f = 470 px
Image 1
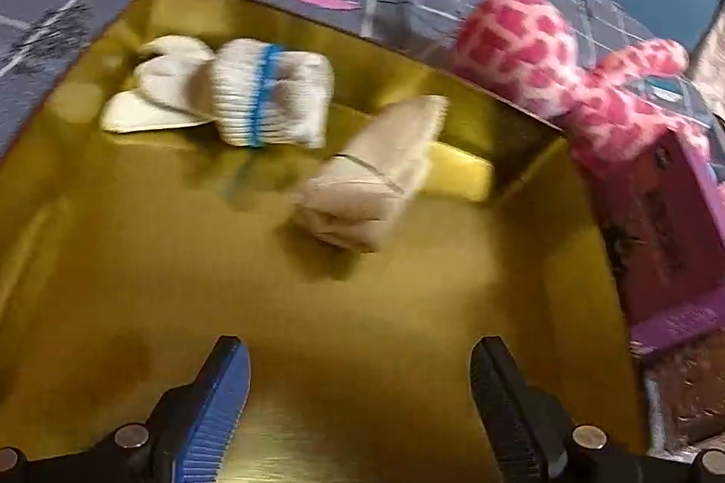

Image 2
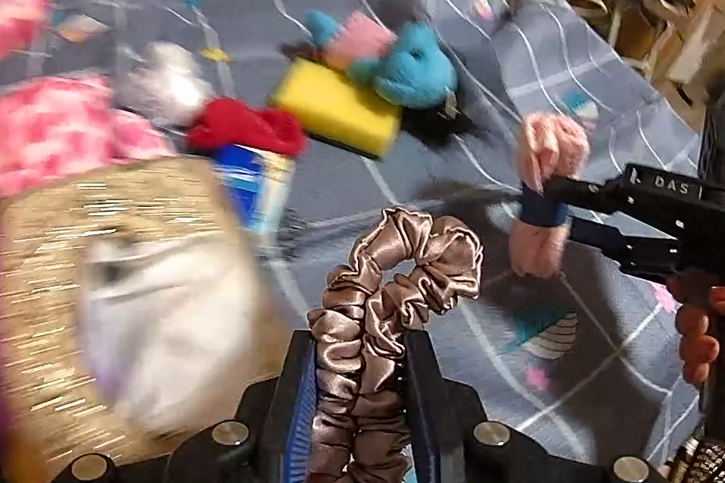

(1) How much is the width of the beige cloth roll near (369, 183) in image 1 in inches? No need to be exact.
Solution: The true width of the beige cloth roll near (369, 183) in image 1 is 2 in.
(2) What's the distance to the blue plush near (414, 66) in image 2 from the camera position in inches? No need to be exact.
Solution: Measured from the camera, the blue plush near (414, 66) in image 2 is 14 in away.
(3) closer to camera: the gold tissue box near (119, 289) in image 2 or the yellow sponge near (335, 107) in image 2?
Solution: The gold tissue box near (119, 289) in image 2 and the yellow sponge near (335, 107) in image 2 differ in depth, and the closer of them is the gold tissue box.
